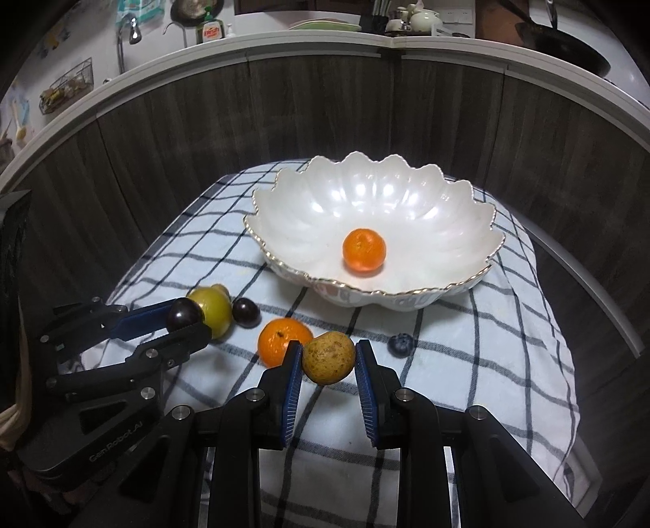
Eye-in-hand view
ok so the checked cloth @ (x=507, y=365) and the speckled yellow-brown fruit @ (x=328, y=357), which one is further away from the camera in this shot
the checked cloth
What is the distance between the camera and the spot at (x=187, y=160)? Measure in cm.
50.4 cm
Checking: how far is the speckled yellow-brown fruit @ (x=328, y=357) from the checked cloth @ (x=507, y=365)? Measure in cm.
18.4 cm
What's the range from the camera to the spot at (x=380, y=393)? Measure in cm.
8.0 cm
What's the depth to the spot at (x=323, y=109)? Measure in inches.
22.9 in
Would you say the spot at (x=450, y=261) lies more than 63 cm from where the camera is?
no
